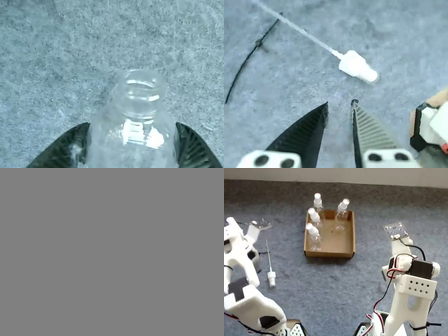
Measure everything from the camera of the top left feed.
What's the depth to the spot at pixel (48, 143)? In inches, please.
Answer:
9.5 inches
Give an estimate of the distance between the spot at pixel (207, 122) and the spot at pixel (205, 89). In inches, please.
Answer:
1.4 inches
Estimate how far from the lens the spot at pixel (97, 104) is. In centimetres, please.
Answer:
23.9 centimetres
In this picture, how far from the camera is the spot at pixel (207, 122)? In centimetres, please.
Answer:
24.9 centimetres
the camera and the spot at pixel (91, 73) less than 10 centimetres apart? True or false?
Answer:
false
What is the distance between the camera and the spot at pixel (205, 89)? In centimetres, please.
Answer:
24.3 centimetres
